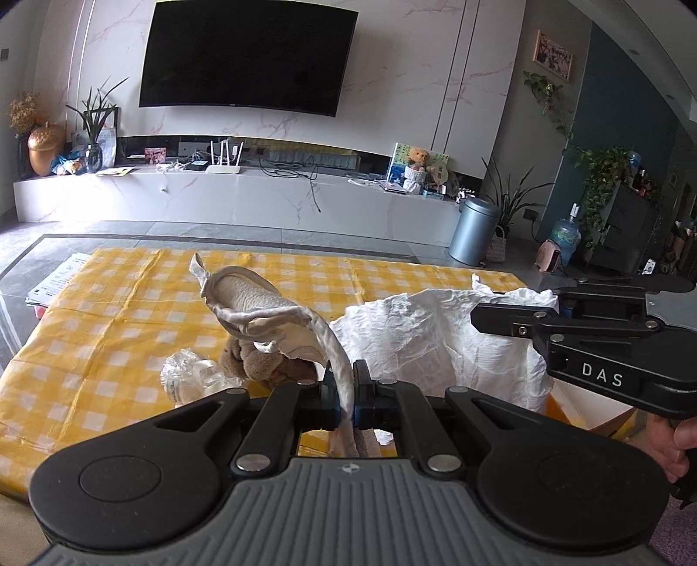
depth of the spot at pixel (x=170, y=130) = 1.611 metres
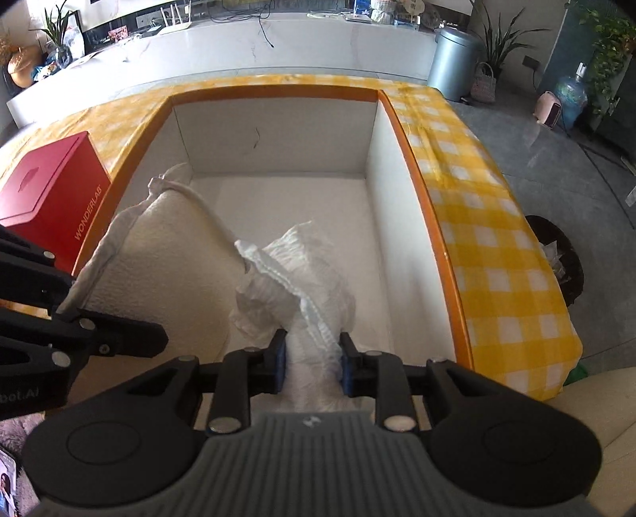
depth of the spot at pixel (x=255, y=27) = 1.170 metres
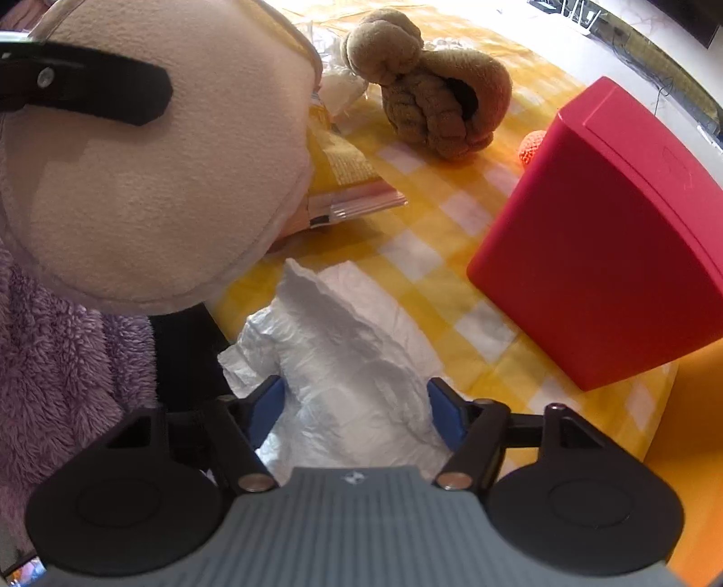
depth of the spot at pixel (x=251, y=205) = 0.122 metres
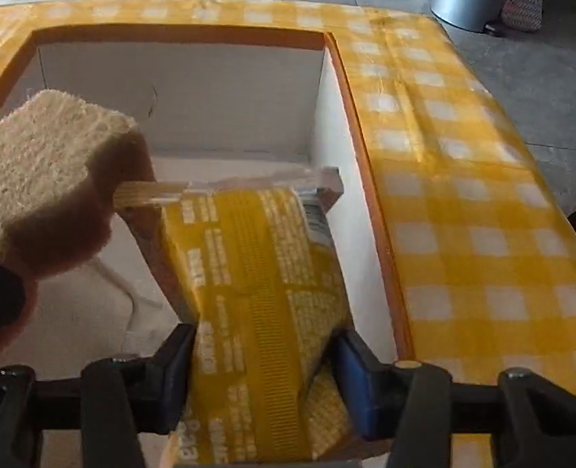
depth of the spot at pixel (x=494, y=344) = 0.314 metres
